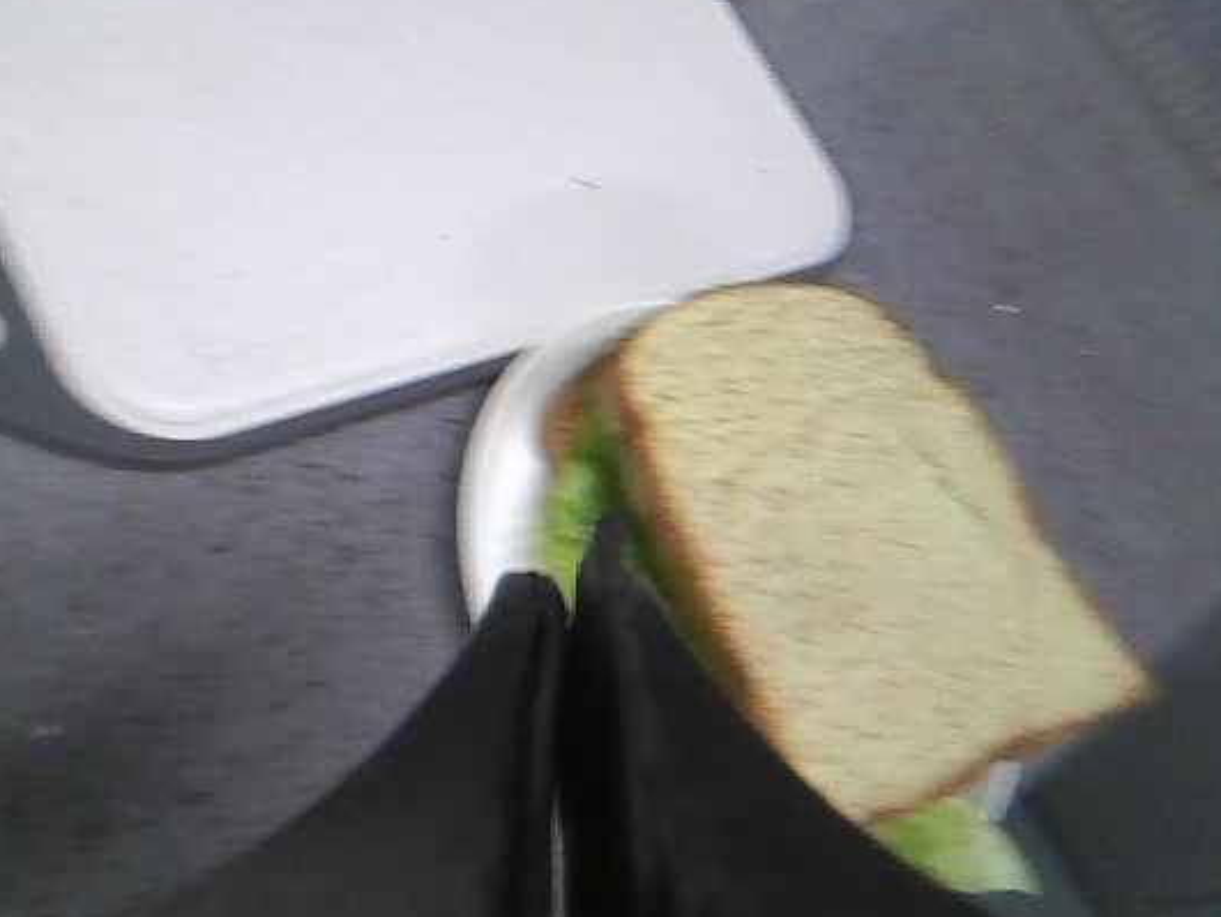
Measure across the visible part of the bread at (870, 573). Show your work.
True size ≈ 14.2 cm
Edges: (698, 298), (988, 761)
Size in pixels = √((988 − 698)² + (761 − 298)²) = 546 px
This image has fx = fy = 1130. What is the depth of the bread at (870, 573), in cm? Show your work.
Depth = focal length × true size / size in pixels = 1130 × 14.2 / 546 = 29.4 cm
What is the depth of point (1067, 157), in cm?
54.9
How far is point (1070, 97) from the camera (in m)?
0.576
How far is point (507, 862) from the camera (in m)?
0.068
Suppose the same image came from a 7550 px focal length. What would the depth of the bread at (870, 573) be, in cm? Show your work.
Depth = focal length × true size / size in pixels = 7550 × 14.2 / 546 = 196.4 cm
